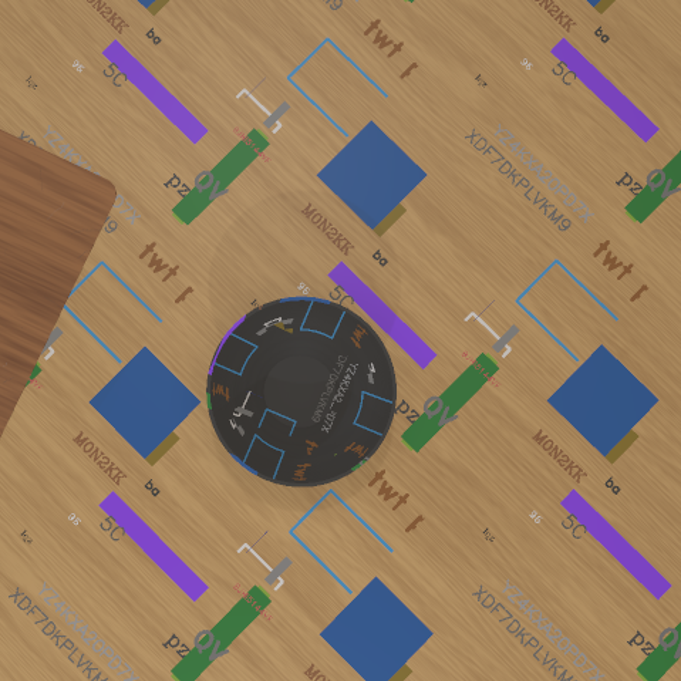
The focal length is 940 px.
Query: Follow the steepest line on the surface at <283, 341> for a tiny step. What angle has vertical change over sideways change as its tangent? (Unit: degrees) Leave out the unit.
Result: 47
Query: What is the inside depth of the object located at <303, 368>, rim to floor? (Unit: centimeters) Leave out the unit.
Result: 4
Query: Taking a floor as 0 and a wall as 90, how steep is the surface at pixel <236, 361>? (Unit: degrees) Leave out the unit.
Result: 53
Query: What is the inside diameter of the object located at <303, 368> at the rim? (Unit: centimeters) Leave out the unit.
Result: 11
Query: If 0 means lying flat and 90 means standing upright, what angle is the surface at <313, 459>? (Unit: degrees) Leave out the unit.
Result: 52
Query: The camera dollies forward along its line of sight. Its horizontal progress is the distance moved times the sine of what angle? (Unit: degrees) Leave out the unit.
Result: 5
